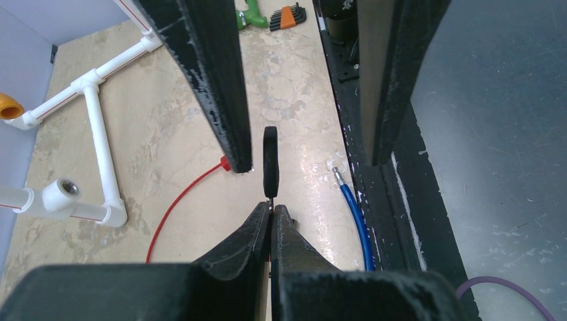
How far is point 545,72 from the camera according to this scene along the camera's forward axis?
1.352ft

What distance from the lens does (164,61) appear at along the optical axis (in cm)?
65.0

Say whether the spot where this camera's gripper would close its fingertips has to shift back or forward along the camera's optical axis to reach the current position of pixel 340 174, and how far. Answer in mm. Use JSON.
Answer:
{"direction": "forward", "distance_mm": 297}

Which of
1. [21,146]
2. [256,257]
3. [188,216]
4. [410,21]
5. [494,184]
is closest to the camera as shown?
[410,21]

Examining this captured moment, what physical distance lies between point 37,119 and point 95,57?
203 millimetres

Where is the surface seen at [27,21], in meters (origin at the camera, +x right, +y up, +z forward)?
(-0.681, 0.369, 0.745)

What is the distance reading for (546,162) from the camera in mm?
373

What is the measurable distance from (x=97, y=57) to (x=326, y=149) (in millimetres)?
655

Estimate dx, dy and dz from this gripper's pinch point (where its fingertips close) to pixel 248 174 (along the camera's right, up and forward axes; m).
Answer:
(-0.060, 0.004, 0.343)

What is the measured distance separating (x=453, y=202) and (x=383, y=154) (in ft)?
1.179

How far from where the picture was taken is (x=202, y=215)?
48.9 centimetres

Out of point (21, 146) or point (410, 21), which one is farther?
point (21, 146)

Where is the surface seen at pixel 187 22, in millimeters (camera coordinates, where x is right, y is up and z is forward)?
(-22, 31, 62)

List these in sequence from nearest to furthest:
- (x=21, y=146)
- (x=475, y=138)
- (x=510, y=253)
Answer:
(x=510, y=253) → (x=475, y=138) → (x=21, y=146)

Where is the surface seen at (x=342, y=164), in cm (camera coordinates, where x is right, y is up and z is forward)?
(8.6, -0.3, 45.4)

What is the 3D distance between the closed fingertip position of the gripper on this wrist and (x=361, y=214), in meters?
0.294

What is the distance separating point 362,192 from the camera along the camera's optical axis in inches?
16.83

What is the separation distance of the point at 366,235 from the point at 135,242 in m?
0.397

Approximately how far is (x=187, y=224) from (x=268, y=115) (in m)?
0.237

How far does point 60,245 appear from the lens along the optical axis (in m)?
0.549

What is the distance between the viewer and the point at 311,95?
51.3 cm

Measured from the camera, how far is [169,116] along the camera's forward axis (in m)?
0.587

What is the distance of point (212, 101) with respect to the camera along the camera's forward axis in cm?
7.6

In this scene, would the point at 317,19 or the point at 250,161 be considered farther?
the point at 317,19

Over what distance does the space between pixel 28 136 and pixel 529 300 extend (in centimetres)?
99.7

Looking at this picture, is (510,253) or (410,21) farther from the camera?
(510,253)

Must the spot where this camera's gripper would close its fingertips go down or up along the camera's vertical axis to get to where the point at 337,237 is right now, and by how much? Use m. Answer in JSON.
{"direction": "down", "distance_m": 0.084}
